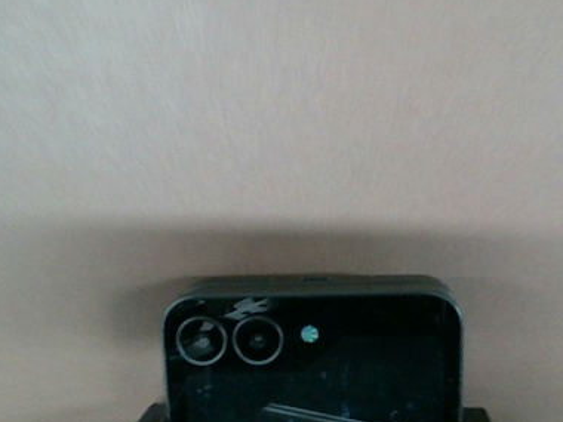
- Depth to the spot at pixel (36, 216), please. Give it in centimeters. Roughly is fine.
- I'd estimate 16 centimeters.
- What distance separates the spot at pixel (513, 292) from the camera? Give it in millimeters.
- Roughly 166 millimeters.
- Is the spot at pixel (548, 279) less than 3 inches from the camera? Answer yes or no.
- No.
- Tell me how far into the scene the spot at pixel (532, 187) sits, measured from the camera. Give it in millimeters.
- Roughly 162 millimeters.
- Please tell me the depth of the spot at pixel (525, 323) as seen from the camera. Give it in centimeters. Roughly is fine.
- Somewhere near 17 centimeters.
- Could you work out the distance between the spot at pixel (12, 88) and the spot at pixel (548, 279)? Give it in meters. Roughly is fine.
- approx 0.16 meters
